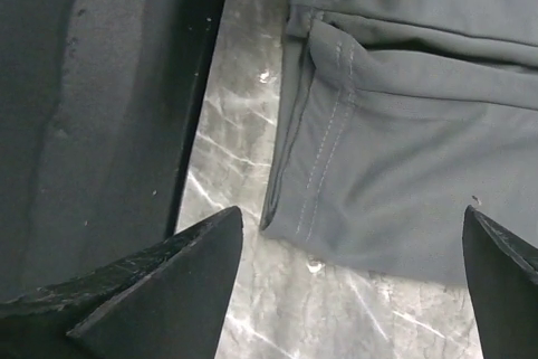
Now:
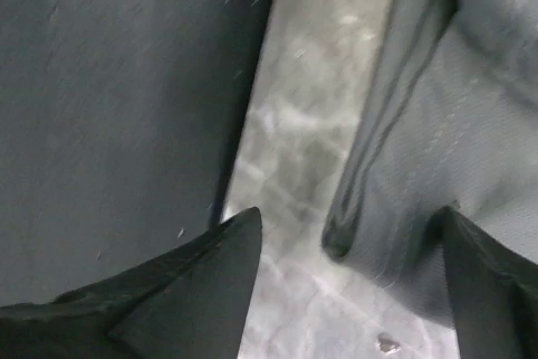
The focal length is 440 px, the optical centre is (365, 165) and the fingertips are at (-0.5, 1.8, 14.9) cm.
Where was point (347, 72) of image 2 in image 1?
[267, 67]
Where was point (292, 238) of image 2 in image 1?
[238, 187]
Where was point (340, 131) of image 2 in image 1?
[266, 105]
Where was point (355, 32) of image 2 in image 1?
[269, 43]
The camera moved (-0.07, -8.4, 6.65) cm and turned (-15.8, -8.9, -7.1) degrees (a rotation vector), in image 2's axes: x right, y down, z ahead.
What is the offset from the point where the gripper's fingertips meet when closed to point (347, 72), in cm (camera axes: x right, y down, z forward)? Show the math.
Same point in image 1: (267, 67)
Lens distortion: small
Without the rotation = (267, 67) rotated by (15.8, 8.9, 7.1) degrees = (352, -77)
Disparity in y = -77 - 72 = -149 px
Pixels from centre = -77 - 165 = -242 px
Depth = (focal length * move down - pixels from centre * move ahead) / disparity = (440 * (-8.4) - (-242) * 6.65) / (-149) = (-3696 - (-1609.3)) / (-149) = -2086.7 / (-149) = 14.0 cm
Right of the camera = (x - centre x) * depth / focal length = (347 - 365) * 14.0 / 440 = -0.6 cm
Down from the camera = (y - centre y) * depth / focal length = (72 - 165) * 14.0 / 440 = -3.0 cm
From the fingertips = (right, down, depth) - fingertips = (-0.6, -3.0, 14.0) - (-0.5, 1.8, 14.9) = (-0.1, -4.8, -0.9) cm
Would the fingertips close on that exact spot? no
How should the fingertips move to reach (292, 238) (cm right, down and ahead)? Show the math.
Same point in image 1: (238, 187)
Lens distortion: small
Without the rotation = (238, 187) rotated by (15.8, 8.9, 7.1) degrees = (313, 53)
Disparity in y = 53 - 238 = -185 px
Pixels from centre = 53 - 165 = -112 px
Depth = (focal length * move down - pixels from centre * move ahead) / disparity = (440 * (-8.4) - (-112) * 6.65) / (-185) = (-3696 - (-744.8)) / (-185) = -2951.2 / (-185) = 16.0 cm
Right of the camera = (x - centre x) * depth / focal length = (292 - 365) * 16.0 / 440 = -2.7 cm
Down from the camera = (y - centre y) * depth / focal length = (238 - 165) * 16.0 / 440 = 2.7 cm
From the fingertips = (right, down, depth) - fingertips = (-2.7, 2.7, 16.0) - (-0.5, 1.8, 14.9) = (-2.2, 0.9, 1.1) cm
Would the fingertips close on that exact spot? maybe
